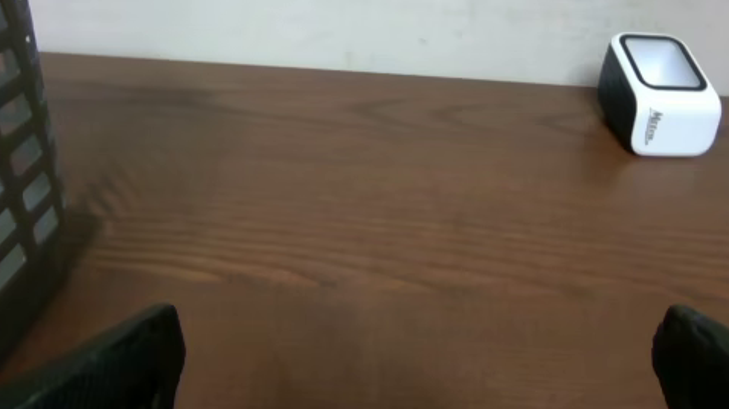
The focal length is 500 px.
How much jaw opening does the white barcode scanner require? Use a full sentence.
Side to side, the width of the white barcode scanner is about 11.3 cm.
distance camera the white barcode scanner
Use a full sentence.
The camera depth at the white barcode scanner is 45.8 cm.
